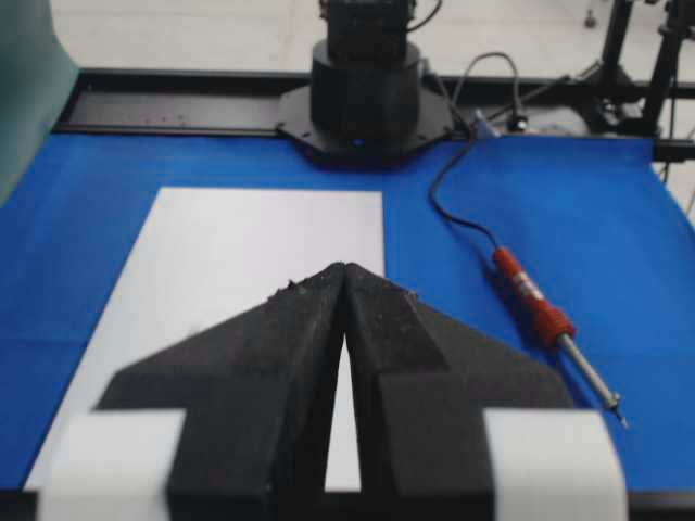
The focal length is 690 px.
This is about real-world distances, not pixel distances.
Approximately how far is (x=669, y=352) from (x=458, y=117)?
37.4 centimetres

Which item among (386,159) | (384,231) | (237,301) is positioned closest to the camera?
(237,301)

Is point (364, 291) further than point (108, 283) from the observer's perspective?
No

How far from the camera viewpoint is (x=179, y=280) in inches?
20.84

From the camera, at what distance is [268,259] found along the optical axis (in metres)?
0.555

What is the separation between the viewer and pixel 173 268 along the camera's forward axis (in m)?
0.544

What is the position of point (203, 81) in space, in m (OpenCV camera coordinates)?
(-0.163, -0.215, 0.854)

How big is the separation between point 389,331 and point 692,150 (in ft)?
2.398

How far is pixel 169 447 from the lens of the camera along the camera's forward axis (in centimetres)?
6.6

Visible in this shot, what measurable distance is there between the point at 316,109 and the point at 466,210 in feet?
0.647

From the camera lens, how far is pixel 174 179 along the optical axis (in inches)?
26.58

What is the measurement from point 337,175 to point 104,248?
23.7 cm

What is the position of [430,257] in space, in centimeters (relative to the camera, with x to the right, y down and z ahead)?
(7.8, 0.1, 56.4)

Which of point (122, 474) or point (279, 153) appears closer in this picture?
point (122, 474)

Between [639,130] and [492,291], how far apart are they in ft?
1.128

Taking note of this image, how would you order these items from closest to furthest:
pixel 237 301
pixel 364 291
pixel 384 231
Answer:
pixel 364 291 → pixel 237 301 → pixel 384 231

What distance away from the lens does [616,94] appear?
0.815m

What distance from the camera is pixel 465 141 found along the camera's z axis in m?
0.748

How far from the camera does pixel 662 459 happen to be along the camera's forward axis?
40.0 cm

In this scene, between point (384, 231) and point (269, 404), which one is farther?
point (384, 231)

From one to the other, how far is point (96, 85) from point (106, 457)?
2.879 ft

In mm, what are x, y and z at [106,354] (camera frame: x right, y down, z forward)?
(-152, 66, 461)

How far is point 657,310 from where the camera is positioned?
20.14 inches
